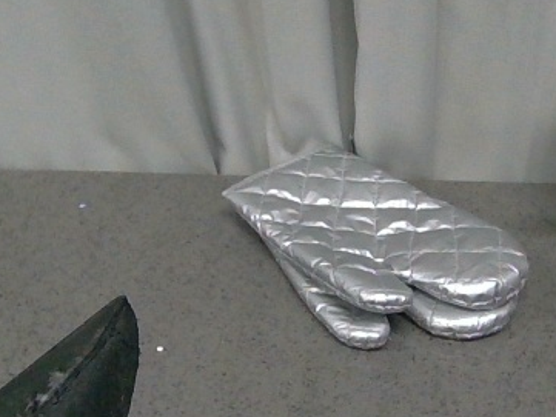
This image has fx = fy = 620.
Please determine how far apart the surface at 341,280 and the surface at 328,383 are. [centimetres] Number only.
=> 8
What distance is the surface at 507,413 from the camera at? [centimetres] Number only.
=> 42
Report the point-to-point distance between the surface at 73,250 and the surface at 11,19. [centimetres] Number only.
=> 24
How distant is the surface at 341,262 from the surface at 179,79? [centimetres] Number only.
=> 27
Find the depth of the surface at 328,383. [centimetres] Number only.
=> 44
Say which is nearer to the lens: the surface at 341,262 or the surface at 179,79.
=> surface at 341,262
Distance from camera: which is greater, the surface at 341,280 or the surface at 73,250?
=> surface at 73,250
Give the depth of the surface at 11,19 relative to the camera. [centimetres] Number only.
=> 62
